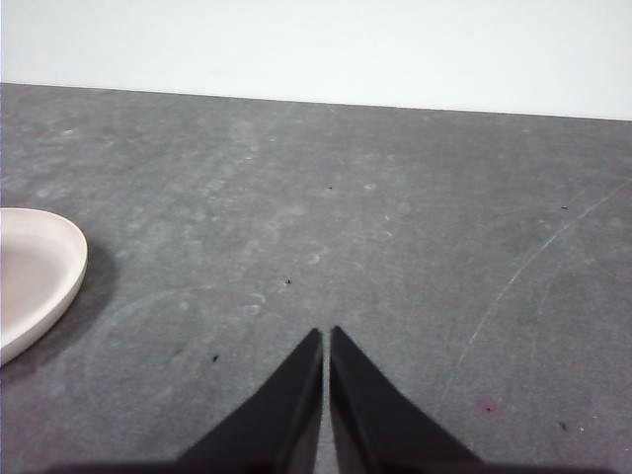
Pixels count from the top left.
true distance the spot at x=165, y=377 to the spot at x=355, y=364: 19.5 centimeters
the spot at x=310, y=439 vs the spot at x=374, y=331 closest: the spot at x=310, y=439
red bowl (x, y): no red bowl in view
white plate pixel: x=39, y=272
